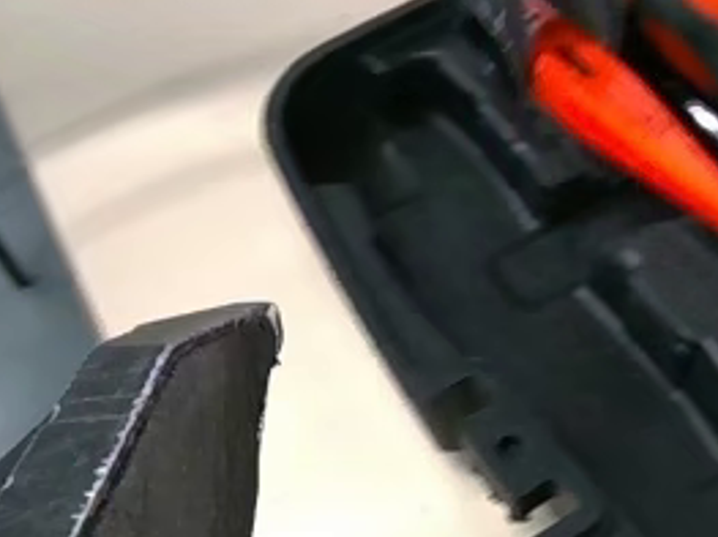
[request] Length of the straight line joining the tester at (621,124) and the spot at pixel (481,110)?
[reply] 36 mm
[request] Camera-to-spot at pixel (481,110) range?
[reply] 264 mm
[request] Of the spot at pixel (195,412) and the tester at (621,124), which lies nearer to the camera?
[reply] the spot at pixel (195,412)
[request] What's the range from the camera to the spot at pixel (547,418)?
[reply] 223 mm
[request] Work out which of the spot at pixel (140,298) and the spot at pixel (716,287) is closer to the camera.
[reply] the spot at pixel (716,287)
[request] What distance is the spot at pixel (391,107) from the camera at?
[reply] 278 mm
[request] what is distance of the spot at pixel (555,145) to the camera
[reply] 255 mm
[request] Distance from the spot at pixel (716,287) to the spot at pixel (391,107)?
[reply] 98 mm
